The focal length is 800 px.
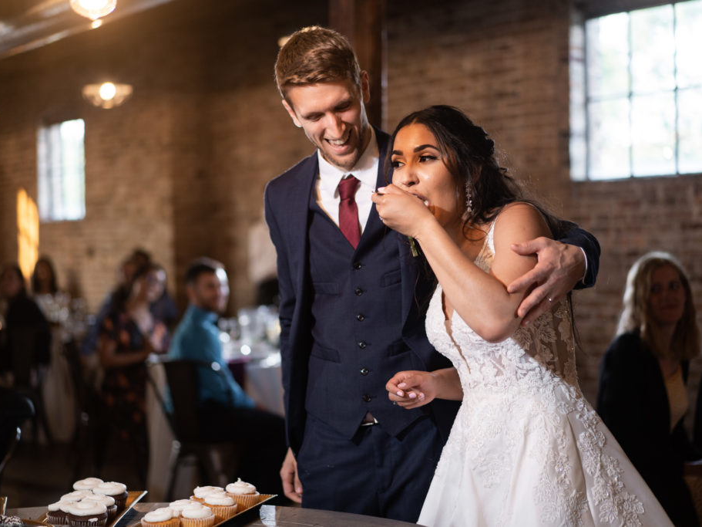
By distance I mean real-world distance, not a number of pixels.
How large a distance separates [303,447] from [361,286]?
1.57ft

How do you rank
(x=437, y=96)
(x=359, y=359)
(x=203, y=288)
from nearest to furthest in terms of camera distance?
(x=359, y=359) → (x=203, y=288) → (x=437, y=96)

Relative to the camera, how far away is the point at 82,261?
10.4 metres

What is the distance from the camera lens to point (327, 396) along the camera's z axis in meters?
2.02

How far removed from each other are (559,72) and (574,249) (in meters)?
4.85

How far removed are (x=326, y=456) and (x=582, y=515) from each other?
69 cm

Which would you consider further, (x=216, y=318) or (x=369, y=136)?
(x=216, y=318)

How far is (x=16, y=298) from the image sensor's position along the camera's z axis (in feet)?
22.0

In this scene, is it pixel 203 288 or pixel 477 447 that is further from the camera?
pixel 203 288

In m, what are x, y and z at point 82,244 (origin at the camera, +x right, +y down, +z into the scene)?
(-3.48, -0.24, 10.39)

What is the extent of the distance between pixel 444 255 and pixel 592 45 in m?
5.13

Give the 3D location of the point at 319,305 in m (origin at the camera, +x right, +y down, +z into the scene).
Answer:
(-0.08, 0.11, 2.06)

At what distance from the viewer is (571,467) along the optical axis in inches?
62.8

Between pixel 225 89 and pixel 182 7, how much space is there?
1.12 meters

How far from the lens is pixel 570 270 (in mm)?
1533

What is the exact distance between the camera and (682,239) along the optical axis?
5409 mm

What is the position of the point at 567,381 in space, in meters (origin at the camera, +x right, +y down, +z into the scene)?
(0.47, 0.25, 1.71)

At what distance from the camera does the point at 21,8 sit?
6978 millimetres

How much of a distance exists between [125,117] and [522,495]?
891 cm

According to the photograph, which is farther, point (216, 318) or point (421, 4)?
point (421, 4)

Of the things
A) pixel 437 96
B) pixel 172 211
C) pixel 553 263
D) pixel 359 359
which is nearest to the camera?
pixel 553 263

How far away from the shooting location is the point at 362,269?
196 cm

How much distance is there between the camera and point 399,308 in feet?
6.36
